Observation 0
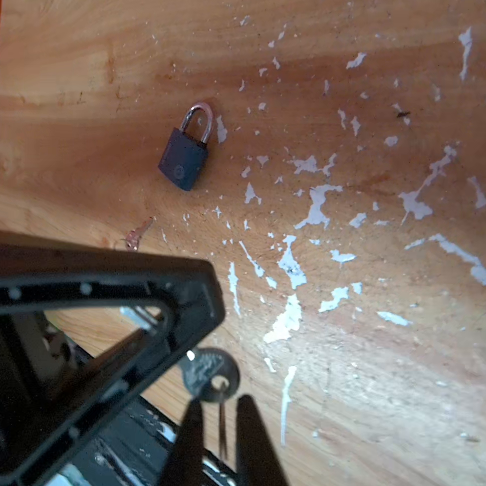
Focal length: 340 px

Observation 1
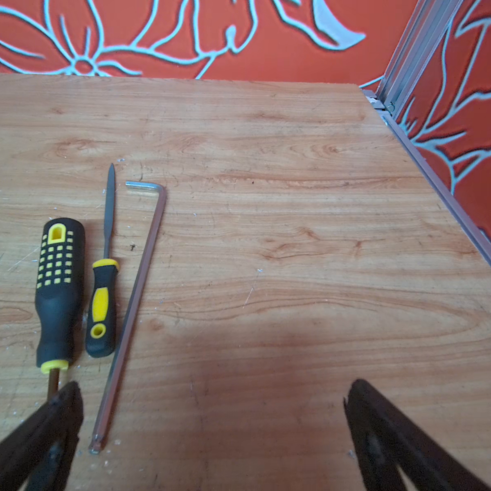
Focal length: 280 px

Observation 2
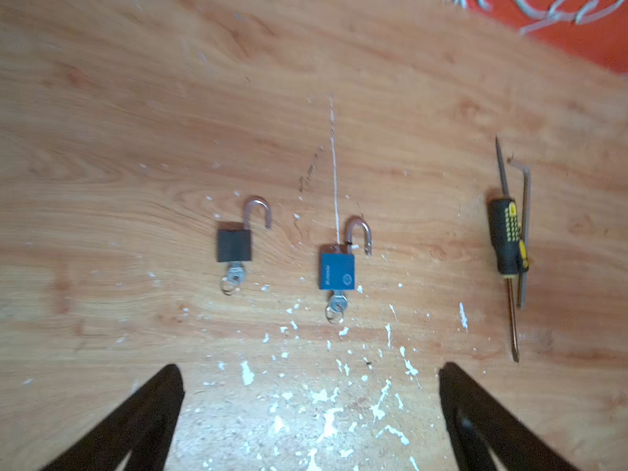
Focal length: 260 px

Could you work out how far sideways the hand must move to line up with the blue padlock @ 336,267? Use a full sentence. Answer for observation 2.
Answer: Centering the tool tip on the blue padlock @ 336,267 calls for a sideways translation of 3.2 centimetres right.
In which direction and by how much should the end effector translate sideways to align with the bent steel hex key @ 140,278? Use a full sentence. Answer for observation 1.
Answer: Centering the tool tip on the bent steel hex key @ 140,278 calls for a sideways translation of 5.1 centimetres left.
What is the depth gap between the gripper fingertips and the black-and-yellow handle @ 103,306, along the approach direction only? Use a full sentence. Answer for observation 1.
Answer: The forward offset of the black-and-yellow handle @ 103,306 from the gripper's fingertips along the approach axis is 7.2 centimetres.
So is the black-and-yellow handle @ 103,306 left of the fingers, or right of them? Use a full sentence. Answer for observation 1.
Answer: The black-and-yellow handle @ 103,306 is positioned to the gripper's left.
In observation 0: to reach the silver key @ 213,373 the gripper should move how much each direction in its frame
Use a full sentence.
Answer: The move that takes the tool tip to the silver key @ 213,373, in its own frame, is 0.1 centimetres left, 1.3 centimetres up and 0.2 centimetres forward.
